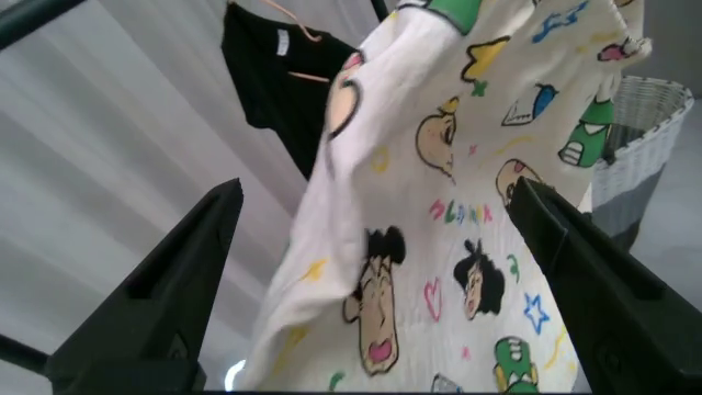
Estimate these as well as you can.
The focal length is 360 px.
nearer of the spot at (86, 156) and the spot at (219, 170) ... The spot at (86, 156).
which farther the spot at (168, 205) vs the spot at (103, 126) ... The spot at (168, 205).
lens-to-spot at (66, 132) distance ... 73.1 centimeters.
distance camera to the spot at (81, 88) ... 71.5 centimeters.
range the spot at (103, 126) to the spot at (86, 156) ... 7.5 centimeters.
